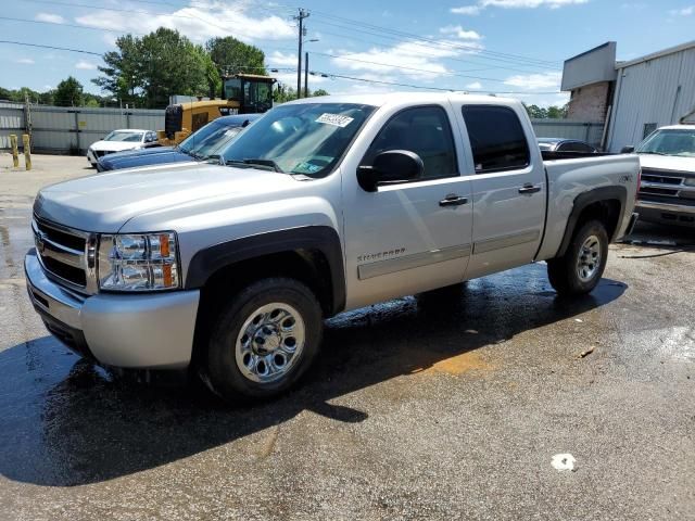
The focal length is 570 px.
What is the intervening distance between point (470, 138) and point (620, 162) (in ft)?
7.60

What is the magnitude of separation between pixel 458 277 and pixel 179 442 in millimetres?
2539

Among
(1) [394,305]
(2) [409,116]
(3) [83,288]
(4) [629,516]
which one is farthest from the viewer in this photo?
(1) [394,305]

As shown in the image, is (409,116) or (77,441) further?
(409,116)

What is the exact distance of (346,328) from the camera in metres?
5.18

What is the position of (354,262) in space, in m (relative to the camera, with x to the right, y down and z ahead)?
(0.05, 0.01, 3.81)

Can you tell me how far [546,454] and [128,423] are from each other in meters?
2.44

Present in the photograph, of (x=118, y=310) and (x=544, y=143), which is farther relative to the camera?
(x=544, y=143)

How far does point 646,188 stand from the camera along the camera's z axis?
9570 mm

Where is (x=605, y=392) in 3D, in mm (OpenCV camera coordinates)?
(1819, 930, 3998)

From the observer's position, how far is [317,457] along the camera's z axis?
3.11 metres

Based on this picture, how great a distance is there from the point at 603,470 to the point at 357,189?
7.20ft

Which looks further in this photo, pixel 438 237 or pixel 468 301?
pixel 468 301

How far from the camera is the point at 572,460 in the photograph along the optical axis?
314 centimetres

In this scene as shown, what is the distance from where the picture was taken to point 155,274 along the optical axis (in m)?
3.02

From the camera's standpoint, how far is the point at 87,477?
2881mm

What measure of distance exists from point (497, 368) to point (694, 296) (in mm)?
3482

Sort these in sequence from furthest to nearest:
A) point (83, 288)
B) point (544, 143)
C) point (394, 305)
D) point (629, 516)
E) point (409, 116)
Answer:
point (544, 143), point (394, 305), point (409, 116), point (83, 288), point (629, 516)

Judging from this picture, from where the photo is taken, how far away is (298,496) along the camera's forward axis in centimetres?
279

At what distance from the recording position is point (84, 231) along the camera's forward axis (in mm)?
3115

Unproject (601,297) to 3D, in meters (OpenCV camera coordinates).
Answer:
(2.79, 0.41, 6.23)

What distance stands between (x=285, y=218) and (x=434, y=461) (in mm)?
1630

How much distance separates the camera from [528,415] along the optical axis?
363 centimetres
